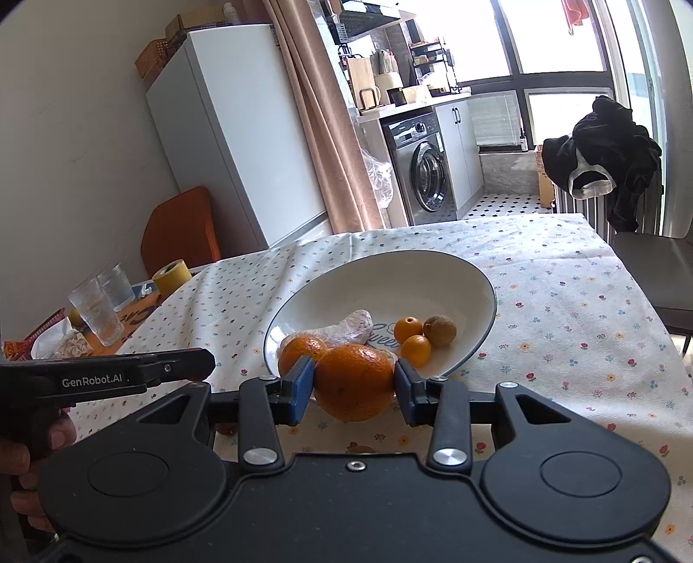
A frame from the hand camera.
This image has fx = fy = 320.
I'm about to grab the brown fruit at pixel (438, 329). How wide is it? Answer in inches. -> 0.9 in
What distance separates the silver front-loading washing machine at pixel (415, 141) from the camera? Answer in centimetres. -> 169.6 cm
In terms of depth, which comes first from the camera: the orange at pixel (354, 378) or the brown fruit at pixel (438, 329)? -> The orange
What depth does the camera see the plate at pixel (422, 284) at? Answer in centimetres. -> 32.2 cm
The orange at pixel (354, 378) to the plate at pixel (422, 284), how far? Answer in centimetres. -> 21.2 cm
